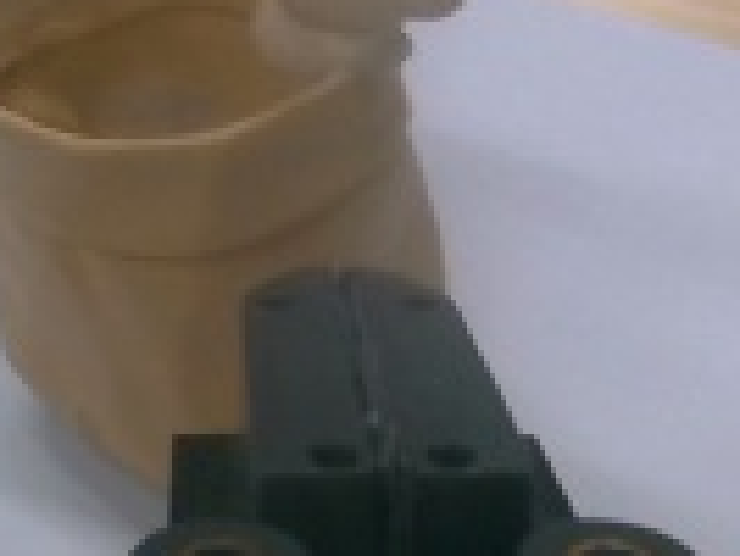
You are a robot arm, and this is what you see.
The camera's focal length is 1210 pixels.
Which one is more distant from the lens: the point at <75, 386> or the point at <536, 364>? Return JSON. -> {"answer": "point at <536, 364>"}
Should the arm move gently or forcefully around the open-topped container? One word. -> Gently
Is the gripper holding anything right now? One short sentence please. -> No, the jaws look closed with nothing held between them.
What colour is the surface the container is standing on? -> Pale bluish white
